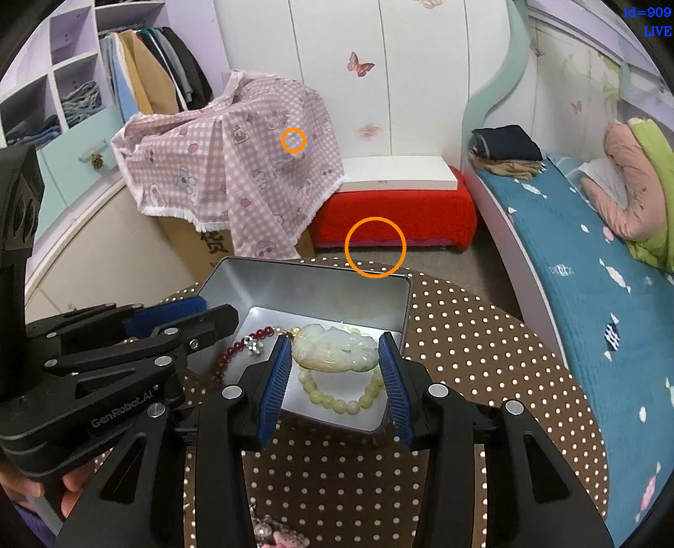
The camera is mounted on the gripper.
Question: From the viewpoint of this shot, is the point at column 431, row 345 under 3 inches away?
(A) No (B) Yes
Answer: A

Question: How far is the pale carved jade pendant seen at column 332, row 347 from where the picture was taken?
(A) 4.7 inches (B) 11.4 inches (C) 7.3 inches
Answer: A

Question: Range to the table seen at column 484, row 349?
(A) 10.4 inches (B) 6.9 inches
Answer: B

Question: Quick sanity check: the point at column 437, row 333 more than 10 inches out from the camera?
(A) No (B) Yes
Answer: A

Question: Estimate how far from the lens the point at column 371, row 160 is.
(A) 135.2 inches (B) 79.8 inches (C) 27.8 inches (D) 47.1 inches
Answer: D

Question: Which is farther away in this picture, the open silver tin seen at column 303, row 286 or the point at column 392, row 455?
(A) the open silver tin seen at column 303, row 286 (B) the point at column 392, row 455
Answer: A

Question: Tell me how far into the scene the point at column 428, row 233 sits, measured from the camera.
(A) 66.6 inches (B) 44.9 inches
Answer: B

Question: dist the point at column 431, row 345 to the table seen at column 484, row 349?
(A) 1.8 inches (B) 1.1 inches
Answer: A

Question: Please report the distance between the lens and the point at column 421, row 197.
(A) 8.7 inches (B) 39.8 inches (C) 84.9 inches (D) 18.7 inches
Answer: B

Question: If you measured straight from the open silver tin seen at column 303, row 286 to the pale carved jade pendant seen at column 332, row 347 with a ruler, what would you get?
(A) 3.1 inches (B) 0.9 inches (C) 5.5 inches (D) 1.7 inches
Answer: A

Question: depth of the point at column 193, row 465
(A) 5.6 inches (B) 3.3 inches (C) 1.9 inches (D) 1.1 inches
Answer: A

